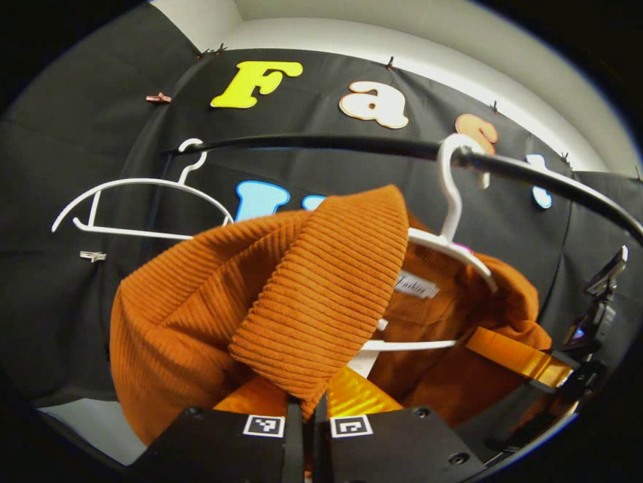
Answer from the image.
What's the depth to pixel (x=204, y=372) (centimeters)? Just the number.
9.0

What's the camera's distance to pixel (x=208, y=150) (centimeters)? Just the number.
28.4

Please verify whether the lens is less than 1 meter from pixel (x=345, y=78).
yes

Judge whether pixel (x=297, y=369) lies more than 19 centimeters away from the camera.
no

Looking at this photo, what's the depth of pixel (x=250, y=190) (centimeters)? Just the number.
66.3

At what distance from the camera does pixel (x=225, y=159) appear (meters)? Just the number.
0.661

